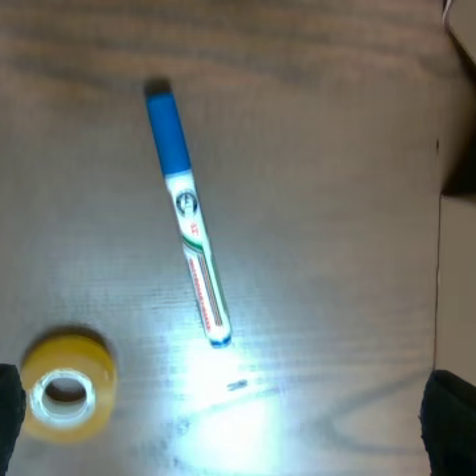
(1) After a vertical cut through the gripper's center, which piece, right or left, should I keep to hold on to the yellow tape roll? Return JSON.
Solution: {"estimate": "left"}
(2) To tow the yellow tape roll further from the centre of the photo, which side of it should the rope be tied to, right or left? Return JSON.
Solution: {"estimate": "left"}
